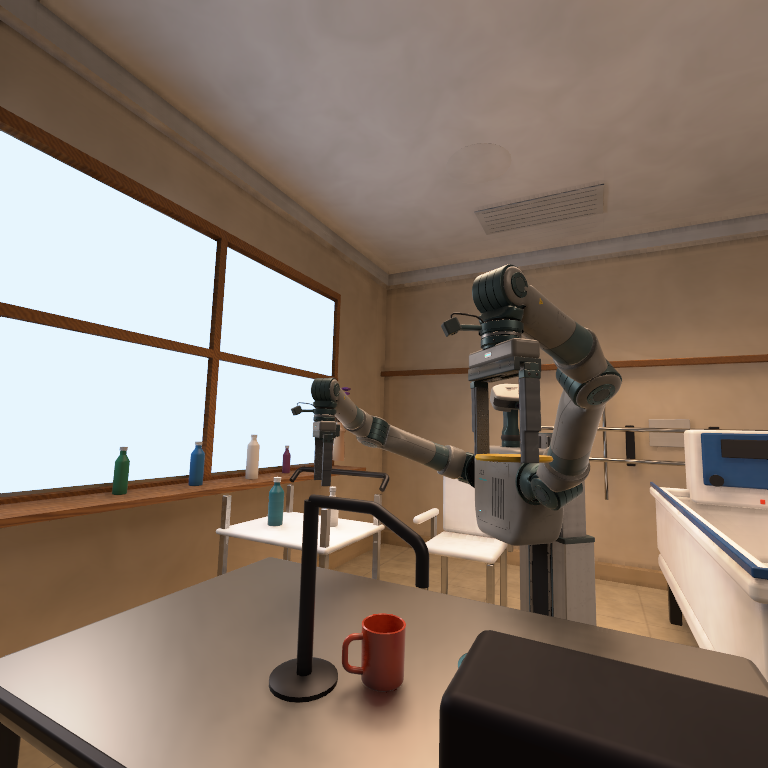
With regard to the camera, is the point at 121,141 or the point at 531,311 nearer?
the point at 531,311

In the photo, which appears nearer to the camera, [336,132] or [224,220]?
[336,132]

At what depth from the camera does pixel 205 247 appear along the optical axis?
8.414ft

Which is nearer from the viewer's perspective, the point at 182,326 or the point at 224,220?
the point at 182,326

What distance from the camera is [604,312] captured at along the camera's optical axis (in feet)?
12.914

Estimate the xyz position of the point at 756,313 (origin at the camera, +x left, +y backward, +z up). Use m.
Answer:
(-3.085, -3.422, 0.584)

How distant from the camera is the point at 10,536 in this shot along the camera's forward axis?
175.1 centimetres

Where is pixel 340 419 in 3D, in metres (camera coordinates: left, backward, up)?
(0.140, -1.330, -0.114)

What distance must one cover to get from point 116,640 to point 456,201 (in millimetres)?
3371

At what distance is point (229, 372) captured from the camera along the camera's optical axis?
270.8 centimetres

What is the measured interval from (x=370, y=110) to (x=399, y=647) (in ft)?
8.683

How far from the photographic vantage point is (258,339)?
2952 millimetres

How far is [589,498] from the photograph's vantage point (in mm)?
3822

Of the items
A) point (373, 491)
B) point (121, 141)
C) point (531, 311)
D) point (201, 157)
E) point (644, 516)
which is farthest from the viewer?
point (373, 491)

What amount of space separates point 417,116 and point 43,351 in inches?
90.37

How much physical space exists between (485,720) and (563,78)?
9.013ft

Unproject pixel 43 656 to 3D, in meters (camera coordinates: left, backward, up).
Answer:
(0.644, -0.781, -0.515)

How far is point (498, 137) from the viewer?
2587 mm

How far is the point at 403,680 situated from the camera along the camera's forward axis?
0.736 m

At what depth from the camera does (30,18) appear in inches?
70.67

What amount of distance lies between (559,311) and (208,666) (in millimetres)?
900

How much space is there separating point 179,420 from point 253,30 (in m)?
1.995

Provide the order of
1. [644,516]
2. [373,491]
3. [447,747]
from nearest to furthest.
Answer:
1. [447,747]
2. [644,516]
3. [373,491]
